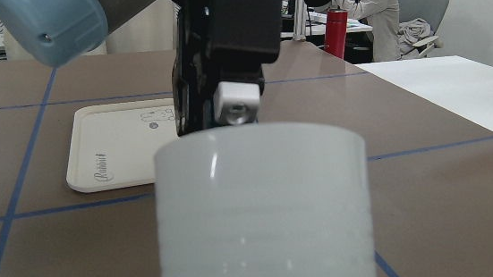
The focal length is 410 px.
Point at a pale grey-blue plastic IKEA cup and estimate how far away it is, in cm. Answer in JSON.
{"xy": [264, 212], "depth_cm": 13.0}
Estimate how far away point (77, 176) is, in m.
0.60
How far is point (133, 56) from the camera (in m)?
1.24
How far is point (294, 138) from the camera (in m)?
0.14
